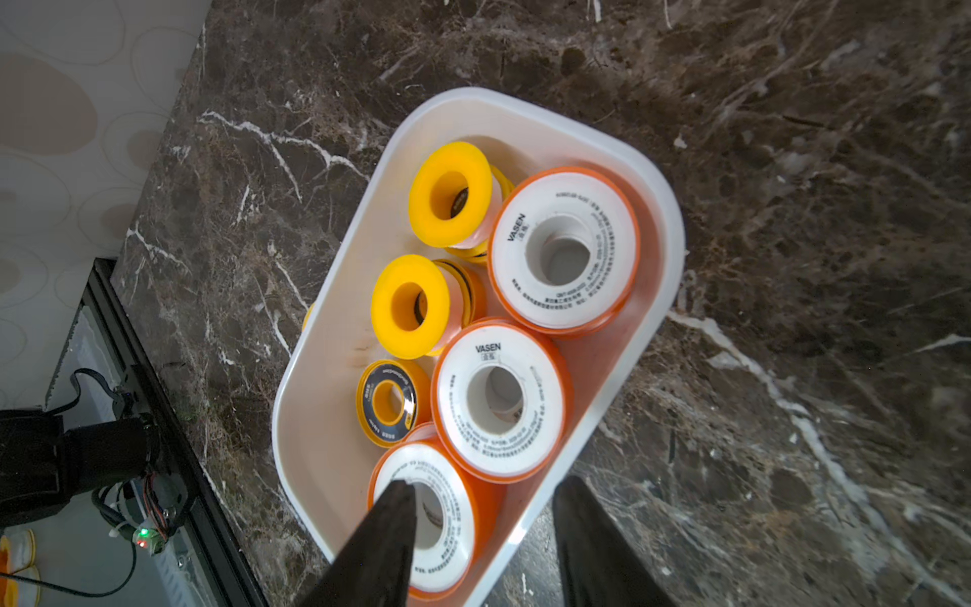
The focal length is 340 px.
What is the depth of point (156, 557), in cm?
38.4
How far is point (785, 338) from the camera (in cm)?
16.3
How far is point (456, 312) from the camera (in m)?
0.195
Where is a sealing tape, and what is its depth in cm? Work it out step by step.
Position in the image: (517, 247)
Edges: (490, 243), (638, 259)
Apparent size = sqrt((638 - 490)^2 + (259 - 243)^2) = 149 px
Real size ≈ 6.9 cm
Depth = focal length * real size / apparent size = 340 * 6.9 / 149 = 15.7 cm
